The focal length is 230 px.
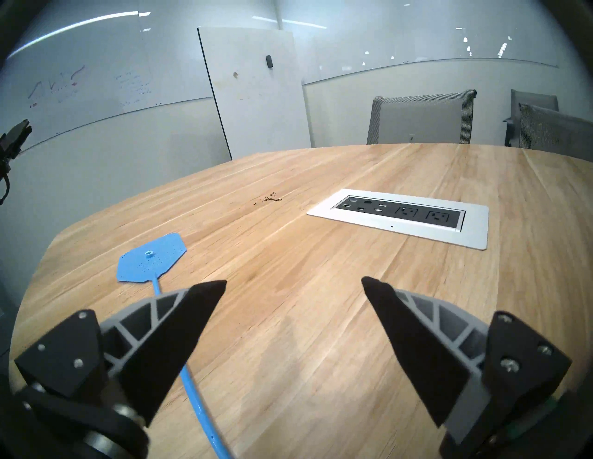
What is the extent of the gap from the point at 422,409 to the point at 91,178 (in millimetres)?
2397

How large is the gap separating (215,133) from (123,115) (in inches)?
35.34

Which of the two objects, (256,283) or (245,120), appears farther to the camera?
(245,120)

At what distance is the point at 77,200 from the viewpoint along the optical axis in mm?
1595

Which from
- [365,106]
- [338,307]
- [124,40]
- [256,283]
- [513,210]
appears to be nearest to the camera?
[338,307]

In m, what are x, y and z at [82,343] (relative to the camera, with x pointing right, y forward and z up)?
(-0.058, 0.049, -0.032)

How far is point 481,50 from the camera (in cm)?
146.1

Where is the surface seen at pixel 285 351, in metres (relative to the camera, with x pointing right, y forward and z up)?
(-0.006, 0.162, -0.094)

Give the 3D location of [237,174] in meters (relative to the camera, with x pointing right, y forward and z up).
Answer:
(-0.189, 0.757, 0.172)

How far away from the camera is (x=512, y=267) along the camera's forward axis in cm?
18.3

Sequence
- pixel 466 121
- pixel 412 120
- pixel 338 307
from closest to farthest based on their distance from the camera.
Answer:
pixel 338 307, pixel 466 121, pixel 412 120

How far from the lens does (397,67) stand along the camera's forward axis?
6.687ft

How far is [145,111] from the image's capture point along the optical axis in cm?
181.3

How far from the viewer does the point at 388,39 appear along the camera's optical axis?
6.430 ft

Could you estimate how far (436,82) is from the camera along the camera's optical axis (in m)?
1.868

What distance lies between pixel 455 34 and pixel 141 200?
267.5cm

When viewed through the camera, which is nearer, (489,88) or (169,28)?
(489,88)

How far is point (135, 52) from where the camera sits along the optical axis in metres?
1.597

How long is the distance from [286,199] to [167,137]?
210.8cm

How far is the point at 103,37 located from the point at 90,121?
75.7 cm

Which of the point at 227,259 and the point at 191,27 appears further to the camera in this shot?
the point at 191,27

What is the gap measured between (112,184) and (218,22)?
1993 millimetres

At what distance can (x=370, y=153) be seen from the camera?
27.49 inches
